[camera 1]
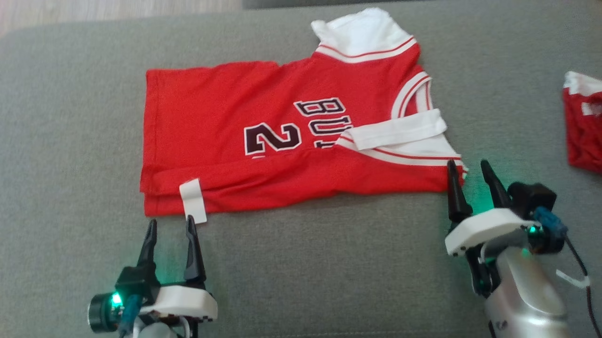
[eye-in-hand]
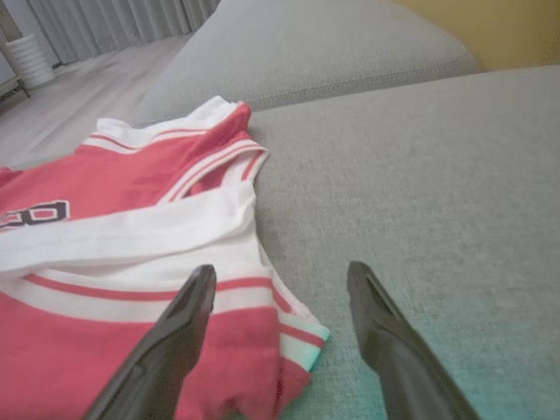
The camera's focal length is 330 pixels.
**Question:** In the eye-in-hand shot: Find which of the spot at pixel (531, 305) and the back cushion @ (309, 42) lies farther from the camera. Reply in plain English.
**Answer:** The farther one is the back cushion @ (309, 42).

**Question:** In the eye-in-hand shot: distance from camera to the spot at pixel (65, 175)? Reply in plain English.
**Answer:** Its depth is about 25.3 cm.

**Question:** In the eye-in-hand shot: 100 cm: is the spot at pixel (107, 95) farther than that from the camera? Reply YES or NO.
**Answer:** YES

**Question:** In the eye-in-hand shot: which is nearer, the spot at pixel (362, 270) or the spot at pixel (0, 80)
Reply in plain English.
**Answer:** The nearer one is the spot at pixel (362, 270).

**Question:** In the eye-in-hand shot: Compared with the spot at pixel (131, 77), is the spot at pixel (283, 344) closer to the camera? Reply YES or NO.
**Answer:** YES

